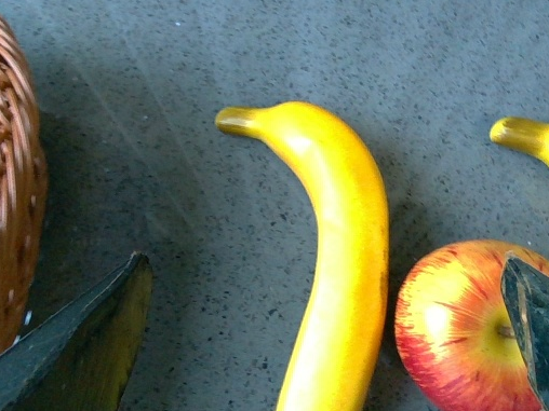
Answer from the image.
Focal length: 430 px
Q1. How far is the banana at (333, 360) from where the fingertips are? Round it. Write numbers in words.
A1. Nine centimetres

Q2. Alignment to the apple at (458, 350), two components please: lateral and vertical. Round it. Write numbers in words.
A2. Five centimetres to the right / six centimetres down

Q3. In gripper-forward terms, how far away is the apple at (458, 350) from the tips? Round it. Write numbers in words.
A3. Two centimetres

